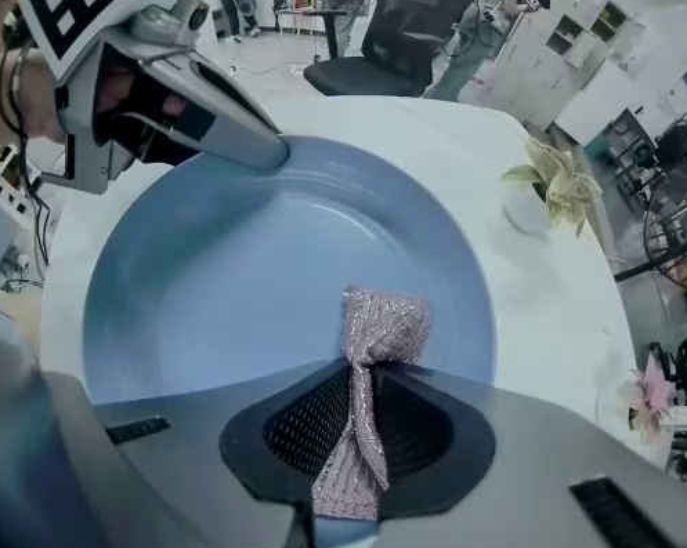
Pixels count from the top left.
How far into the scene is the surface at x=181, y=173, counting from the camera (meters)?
0.121 m
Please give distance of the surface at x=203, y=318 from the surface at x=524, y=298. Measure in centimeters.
25.2 cm
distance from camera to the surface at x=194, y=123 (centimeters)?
8.6 cm
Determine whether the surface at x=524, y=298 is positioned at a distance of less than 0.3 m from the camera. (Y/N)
Y
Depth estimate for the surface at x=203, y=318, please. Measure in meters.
0.128 m
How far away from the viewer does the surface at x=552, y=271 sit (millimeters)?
153 mm
